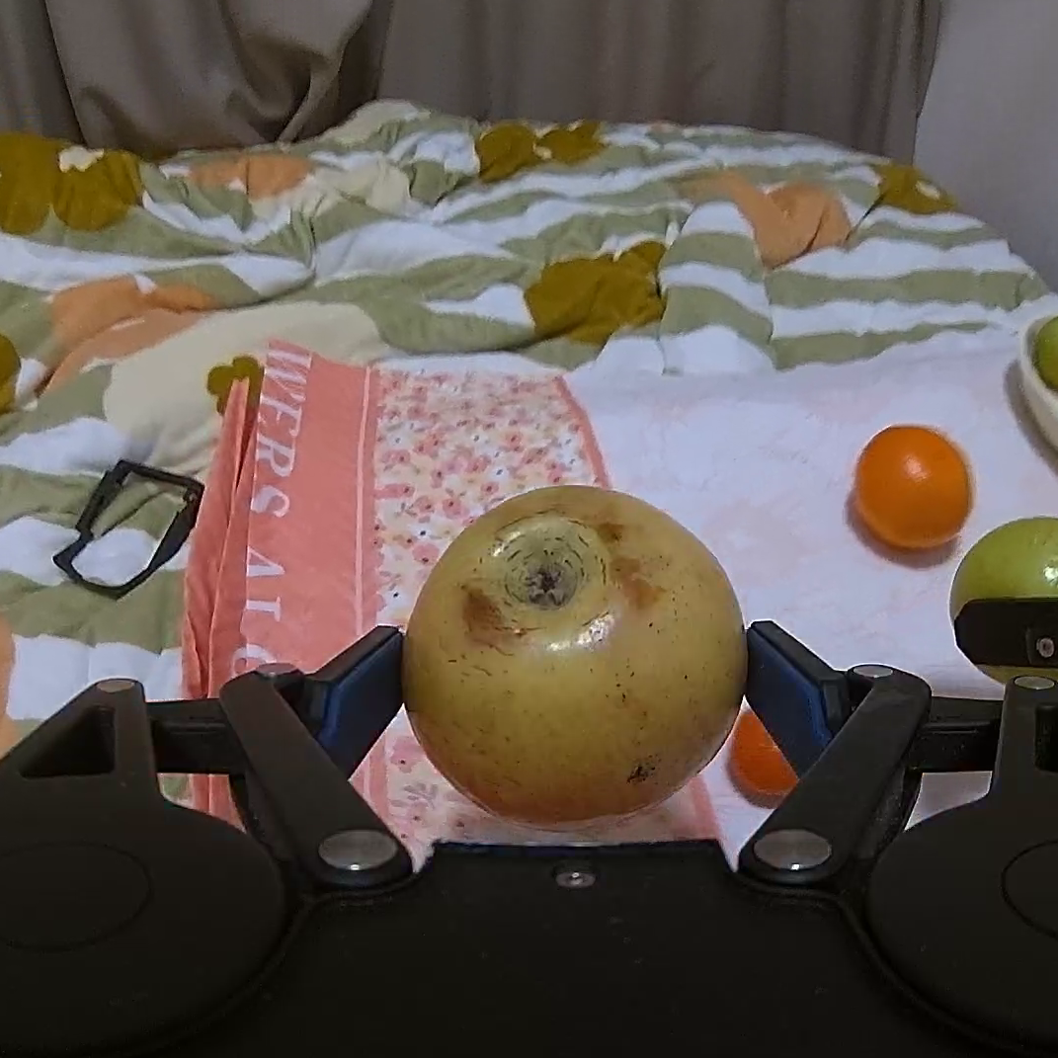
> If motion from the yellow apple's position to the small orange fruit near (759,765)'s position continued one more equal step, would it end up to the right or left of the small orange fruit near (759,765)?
right
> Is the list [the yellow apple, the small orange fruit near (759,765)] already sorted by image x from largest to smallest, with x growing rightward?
no
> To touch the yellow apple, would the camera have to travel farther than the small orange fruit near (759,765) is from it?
no
